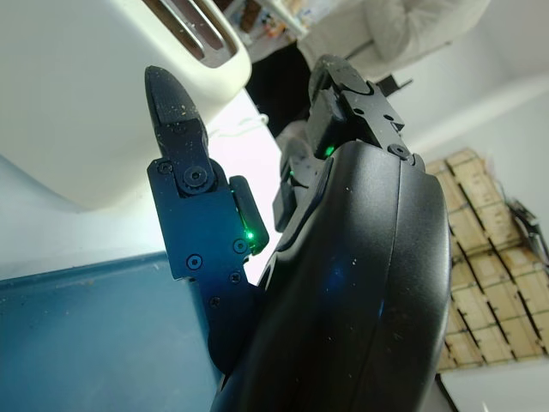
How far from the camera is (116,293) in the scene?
199 mm

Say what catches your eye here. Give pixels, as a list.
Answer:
- light sleeve (403, 29)

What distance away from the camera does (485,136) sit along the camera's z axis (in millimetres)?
2670

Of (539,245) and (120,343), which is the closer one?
(120,343)

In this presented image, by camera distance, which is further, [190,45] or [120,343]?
[120,343]

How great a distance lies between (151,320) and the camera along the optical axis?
0.211 m

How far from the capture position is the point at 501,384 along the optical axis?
94.14 inches

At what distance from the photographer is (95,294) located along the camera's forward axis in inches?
7.43

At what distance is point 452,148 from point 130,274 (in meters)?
3.457

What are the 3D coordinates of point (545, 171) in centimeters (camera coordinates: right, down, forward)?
(271.9, -29.4, 241.9)

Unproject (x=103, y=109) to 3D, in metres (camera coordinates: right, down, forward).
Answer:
(-0.092, -0.052, 0.146)

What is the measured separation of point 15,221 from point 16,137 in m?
0.057

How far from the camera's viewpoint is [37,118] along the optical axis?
15.2cm

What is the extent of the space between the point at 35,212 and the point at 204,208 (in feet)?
0.611

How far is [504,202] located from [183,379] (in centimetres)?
336.5

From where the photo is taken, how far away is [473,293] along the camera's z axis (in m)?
2.482

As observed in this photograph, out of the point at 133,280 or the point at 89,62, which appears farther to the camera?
the point at 133,280

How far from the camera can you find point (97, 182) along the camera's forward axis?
185mm
